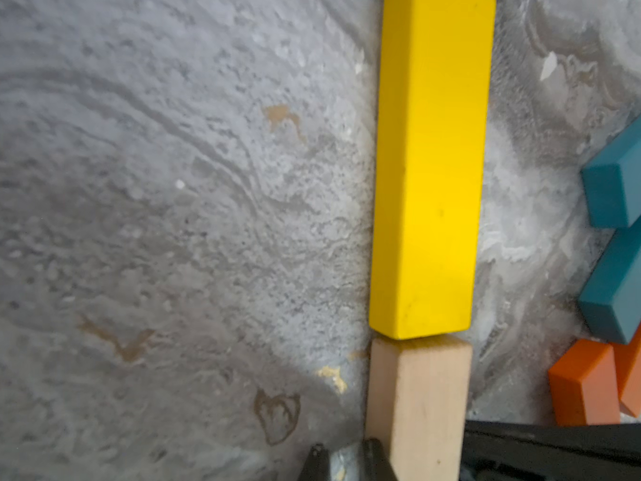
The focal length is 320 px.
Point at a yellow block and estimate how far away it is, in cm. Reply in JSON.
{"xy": [437, 15], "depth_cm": 7.9}
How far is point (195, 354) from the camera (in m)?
0.08
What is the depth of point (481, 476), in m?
0.10
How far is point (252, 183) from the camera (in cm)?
7.8
